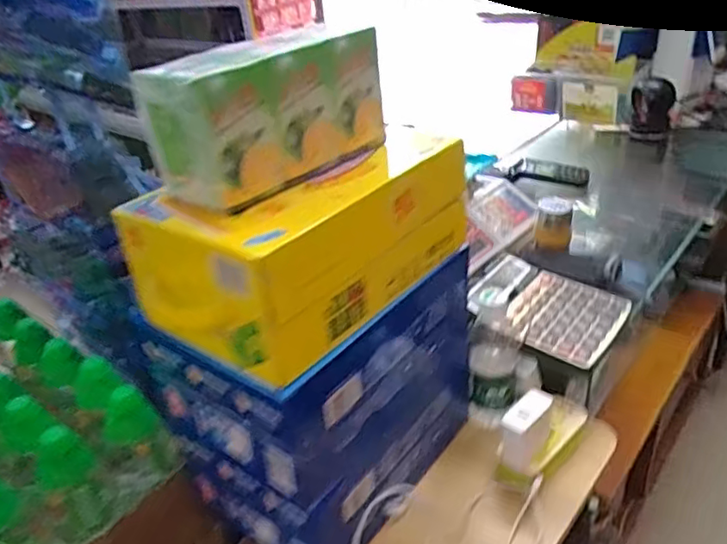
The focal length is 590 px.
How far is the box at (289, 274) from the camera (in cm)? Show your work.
Endpoints: (137, 303), (467, 216)
Actual size ≈ 31.5 cm
Size in the image = √((467 - 137)² + (303 - 216)²) = 341 px
Depth = focal length × actual size / size in the image = 590 × 31.5 / 341 = 54.5 cm
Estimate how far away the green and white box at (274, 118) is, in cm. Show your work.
Endpoints: (147, 144), (379, 76)
Actual size ≈ 20.3 cm
Size in the image = √((379 - 147)² + (144 - 76)²) = 242 px
Depth = focal length × actual size / size in the image = 590 × 20.3 / 242 = 49.5 cm
